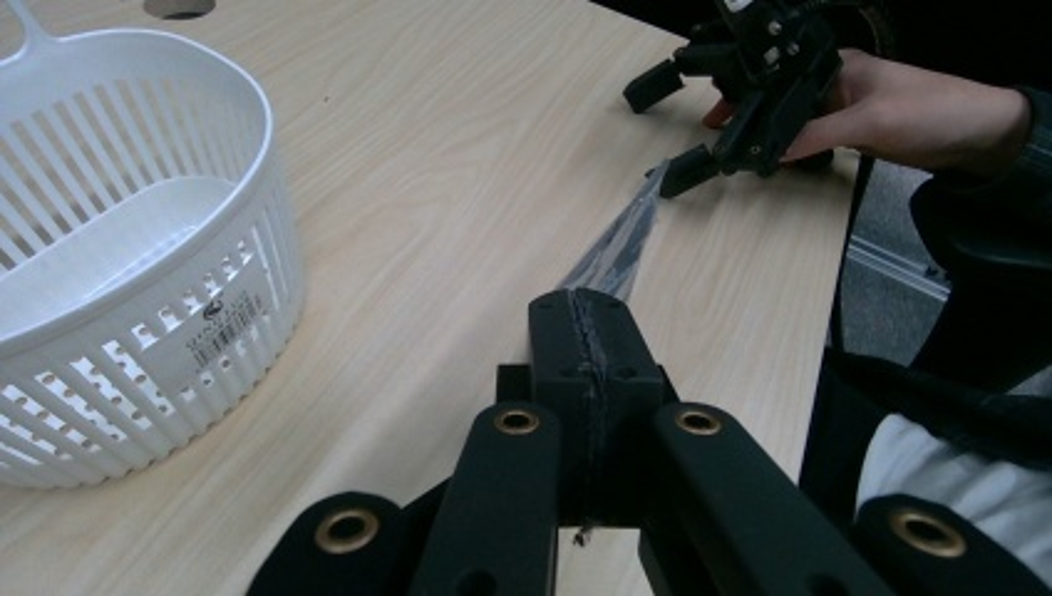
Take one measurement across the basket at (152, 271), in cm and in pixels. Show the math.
Actual size ≈ 16.9 cm
Edges: (151, 33), (151, 463)
Size in the image = 463 - 33 = 430 px
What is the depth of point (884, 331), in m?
1.187
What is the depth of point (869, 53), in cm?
33.9
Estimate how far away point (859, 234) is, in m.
1.350
